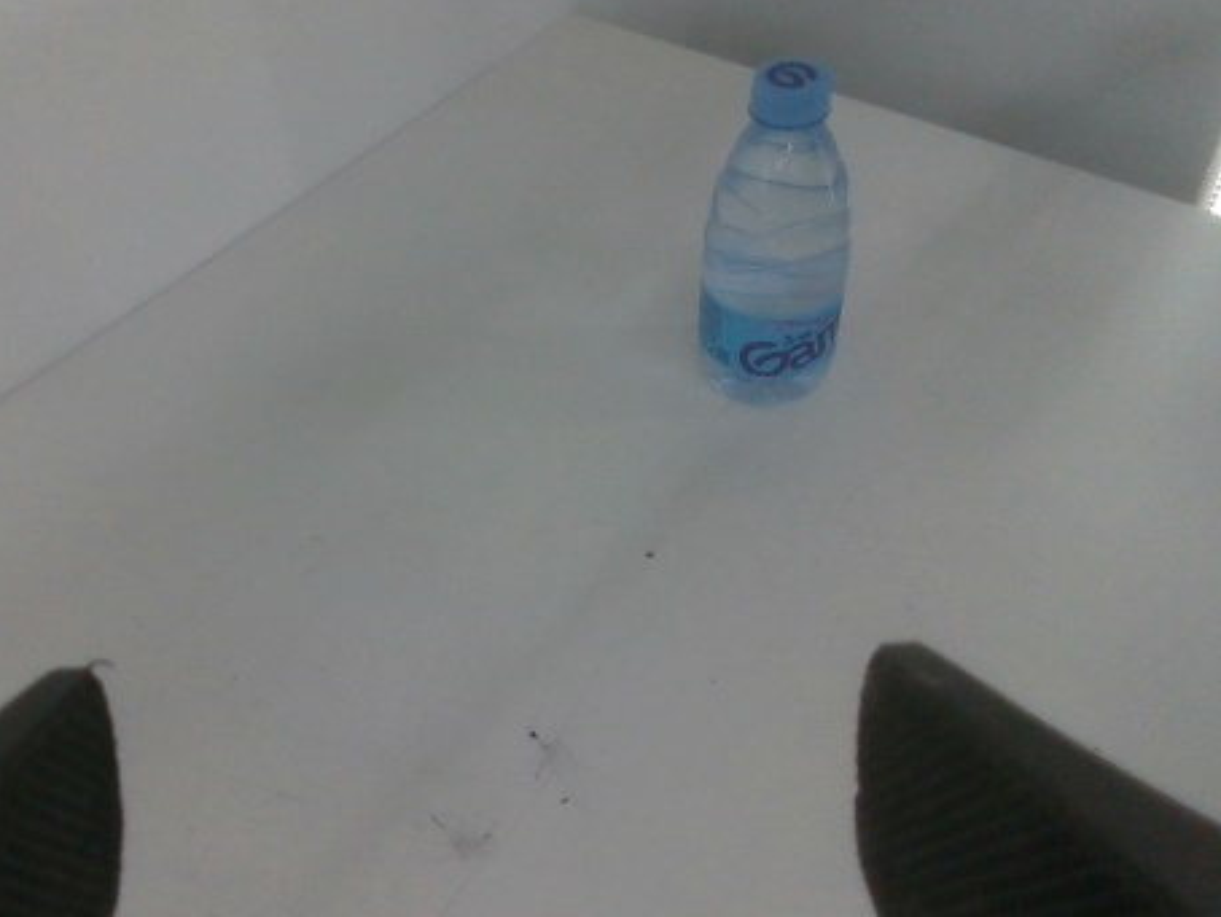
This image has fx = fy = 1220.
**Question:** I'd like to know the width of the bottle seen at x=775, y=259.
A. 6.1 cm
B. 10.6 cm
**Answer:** A.

